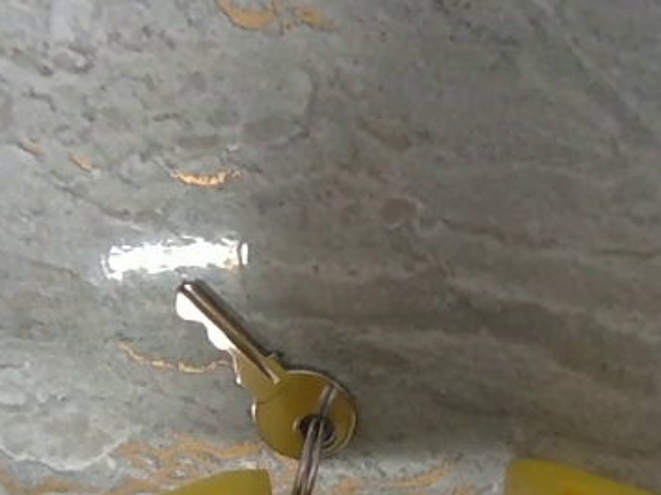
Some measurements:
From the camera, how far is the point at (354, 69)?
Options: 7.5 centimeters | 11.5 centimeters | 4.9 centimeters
7.5 centimeters
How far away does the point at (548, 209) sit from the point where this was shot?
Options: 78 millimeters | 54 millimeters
78 millimeters
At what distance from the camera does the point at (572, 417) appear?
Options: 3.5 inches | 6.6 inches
3.5 inches
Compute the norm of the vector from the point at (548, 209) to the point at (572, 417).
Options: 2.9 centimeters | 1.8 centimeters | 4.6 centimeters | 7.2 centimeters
2.9 centimeters
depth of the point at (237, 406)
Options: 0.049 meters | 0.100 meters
0.100 meters
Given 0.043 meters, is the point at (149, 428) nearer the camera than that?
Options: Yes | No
No
